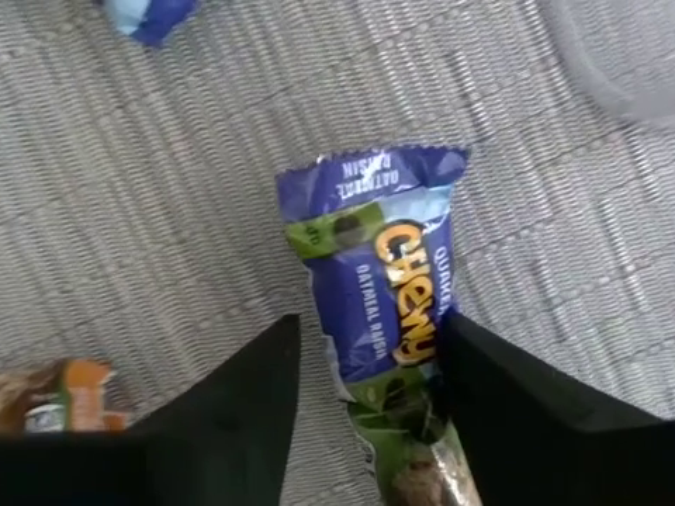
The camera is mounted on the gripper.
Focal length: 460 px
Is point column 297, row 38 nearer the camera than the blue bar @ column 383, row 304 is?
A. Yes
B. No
B
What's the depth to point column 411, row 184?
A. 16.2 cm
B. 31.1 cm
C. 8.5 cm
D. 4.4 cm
C
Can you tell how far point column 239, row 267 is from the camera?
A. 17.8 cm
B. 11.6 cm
B
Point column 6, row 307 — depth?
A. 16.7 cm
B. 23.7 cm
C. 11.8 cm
C
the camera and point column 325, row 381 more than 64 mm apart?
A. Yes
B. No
A
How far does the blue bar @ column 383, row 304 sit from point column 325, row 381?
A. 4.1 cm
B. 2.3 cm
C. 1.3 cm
A
